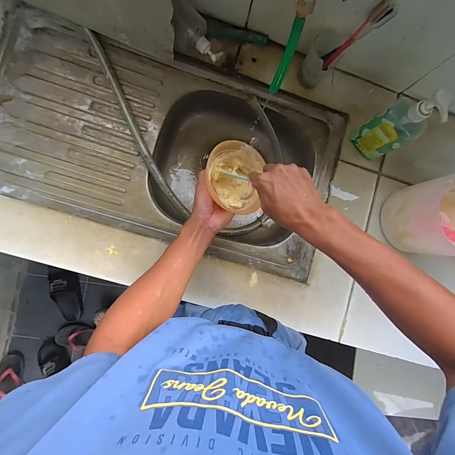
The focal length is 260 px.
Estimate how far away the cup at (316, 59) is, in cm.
54.9
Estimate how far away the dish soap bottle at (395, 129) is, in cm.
50.5
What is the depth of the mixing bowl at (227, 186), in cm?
49.4
